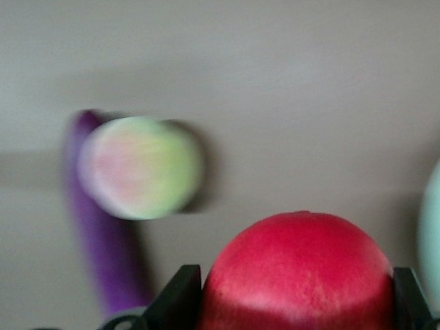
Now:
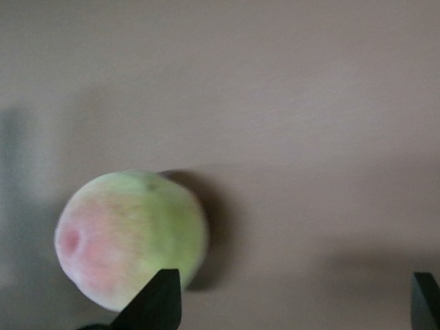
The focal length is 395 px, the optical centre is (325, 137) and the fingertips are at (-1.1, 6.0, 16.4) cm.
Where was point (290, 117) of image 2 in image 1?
[267, 90]
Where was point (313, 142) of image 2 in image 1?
[283, 110]
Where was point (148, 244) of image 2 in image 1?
[158, 173]
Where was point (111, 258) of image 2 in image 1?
[131, 179]
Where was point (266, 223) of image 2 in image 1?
[242, 166]
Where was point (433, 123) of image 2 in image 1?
[371, 106]
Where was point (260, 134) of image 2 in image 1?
[243, 101]
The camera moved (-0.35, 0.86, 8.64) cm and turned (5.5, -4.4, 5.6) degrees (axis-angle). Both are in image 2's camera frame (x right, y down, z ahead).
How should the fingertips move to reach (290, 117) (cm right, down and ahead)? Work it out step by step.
In image 1: (267, 90)
Lens distortion: small
Corrected for the turn = (267, 90) rotated by (-5.5, 4.4, -5.6) degrees = (296, 133)
Shift in y = 133 - 117 = 16 px
Pixels from centre = 133 - 137 = -4 px
Depth = (focal length * move down - pixels from centre * move ahead) / shift = (395 * 0.86 - (-4) * 8.64) / 16 = (339.7 - (-34.56)) / 16 = 374.26 / 16 = 23.4 cm
Right of the camera = (x - centre x) * depth / focal length = (290 - 325) * 23.4 / 395 = -2.1 cm
Down from the camera = (y - centre y) * depth / focal length = (117 - 137) * 23.4 / 395 = -1.2 cm
Offset = (right, down, depth) - fingertips = (-2.1, -1.2, 23.4) - (-1.1, 6.0, 16.4) = (-1.0, -7.2, 7.0) cm
Would closing now pinch that exact spot? no
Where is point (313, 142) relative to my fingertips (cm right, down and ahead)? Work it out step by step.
In image 1: (283, 110)
Lens distortion: small
Corrected for the turn = (283, 110) rotated by (-5.5, 4.4, -5.6) degrees = (313, 151)
Shift in y = 151 - 142 = 9 px, too small to triangulate
Depth by eye: about 23.6 cm
Right of the camera = (x - centre x) * depth / focal length = (313 - 325) * 23.6 / 395 = -0.7 cm
Down from the camera = (y - centre y) * depth / focal length = (142 - 137) * 23.6 / 395 = 0.3 cm
Offset = (right, down, depth) - fingertips = (-0.7, 0.3, 23.6) - (-1.1, 6.0, 16.4) = (0.4, -5.7, 7.2) cm
Would closing now pinch that exact spot? no
